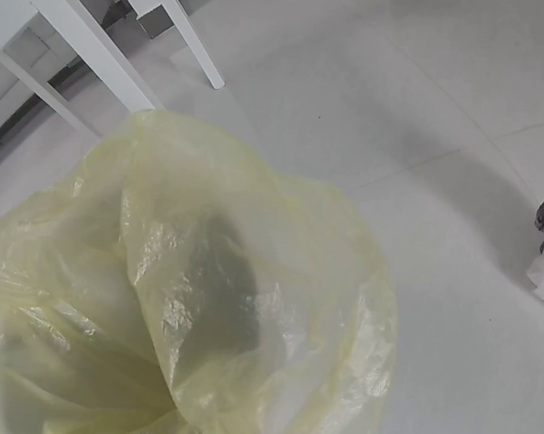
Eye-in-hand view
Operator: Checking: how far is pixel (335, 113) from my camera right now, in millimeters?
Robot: It's about 540mm away.
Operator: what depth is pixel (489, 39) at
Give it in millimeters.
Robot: The camera is 532mm from pixel (489, 39).
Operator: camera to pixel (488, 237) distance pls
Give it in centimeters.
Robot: The camera is 33.9cm from pixel (488, 237).
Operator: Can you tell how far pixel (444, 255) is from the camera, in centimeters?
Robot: I'd say 34.7cm.
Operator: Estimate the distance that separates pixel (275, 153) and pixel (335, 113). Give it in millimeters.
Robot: Looks like 124mm.
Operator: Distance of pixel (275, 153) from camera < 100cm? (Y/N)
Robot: Y
